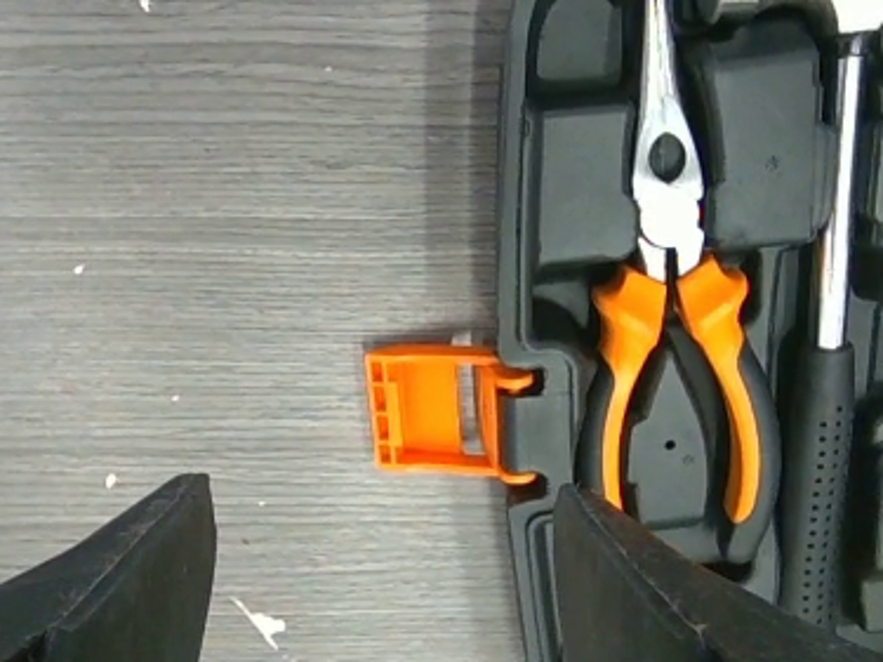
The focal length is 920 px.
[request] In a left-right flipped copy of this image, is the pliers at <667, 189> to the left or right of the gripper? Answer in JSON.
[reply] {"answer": "left"}
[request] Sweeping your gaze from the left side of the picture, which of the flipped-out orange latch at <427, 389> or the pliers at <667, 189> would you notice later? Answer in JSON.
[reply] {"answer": "the pliers"}
